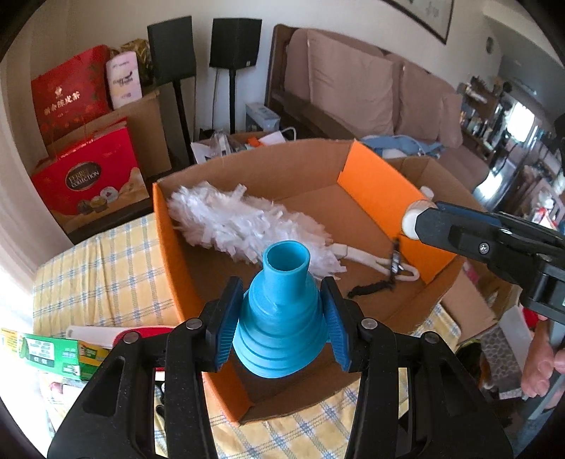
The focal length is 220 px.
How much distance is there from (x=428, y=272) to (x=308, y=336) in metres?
0.253

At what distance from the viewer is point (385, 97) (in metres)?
0.855

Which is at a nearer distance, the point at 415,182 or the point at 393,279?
the point at 393,279

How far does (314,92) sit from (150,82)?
624 millimetres

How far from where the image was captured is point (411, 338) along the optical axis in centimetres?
6.8

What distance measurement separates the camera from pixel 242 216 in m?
0.208

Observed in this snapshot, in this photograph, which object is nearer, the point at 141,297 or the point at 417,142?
the point at 141,297

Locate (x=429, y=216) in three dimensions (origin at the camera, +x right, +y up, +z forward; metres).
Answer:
(0.071, 0.005, 0.086)

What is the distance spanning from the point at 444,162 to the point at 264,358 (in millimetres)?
1425

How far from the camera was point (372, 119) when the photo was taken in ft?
2.815

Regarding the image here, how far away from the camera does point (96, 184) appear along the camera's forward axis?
16.33 inches

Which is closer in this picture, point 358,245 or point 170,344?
point 170,344

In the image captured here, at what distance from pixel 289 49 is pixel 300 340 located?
106.8 cm

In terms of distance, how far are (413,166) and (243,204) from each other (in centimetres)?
41.6

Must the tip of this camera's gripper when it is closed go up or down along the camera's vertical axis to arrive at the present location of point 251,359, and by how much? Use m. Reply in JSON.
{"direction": "down", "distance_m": 0.033}

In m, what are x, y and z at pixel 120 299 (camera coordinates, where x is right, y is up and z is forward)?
(-0.199, -0.089, 0.207)

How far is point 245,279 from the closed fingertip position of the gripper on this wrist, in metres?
0.126

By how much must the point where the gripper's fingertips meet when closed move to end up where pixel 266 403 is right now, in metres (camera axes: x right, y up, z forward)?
(-0.011, -0.114, 0.011)

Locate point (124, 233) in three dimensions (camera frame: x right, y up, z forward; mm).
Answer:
(-233, -9, 266)

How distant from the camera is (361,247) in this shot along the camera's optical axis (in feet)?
0.966

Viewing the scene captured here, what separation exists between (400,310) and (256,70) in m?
1.077

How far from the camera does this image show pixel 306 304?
8.6 cm

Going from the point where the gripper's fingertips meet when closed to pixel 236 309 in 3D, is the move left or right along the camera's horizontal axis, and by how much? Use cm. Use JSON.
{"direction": "left", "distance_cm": 2.0}

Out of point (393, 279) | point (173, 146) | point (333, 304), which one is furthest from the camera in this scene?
point (173, 146)

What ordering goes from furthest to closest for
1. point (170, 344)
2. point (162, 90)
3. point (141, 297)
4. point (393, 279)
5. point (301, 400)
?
point (162, 90) → point (393, 279) → point (141, 297) → point (301, 400) → point (170, 344)

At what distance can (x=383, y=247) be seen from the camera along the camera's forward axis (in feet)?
0.978

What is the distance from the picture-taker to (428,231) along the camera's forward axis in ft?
0.288
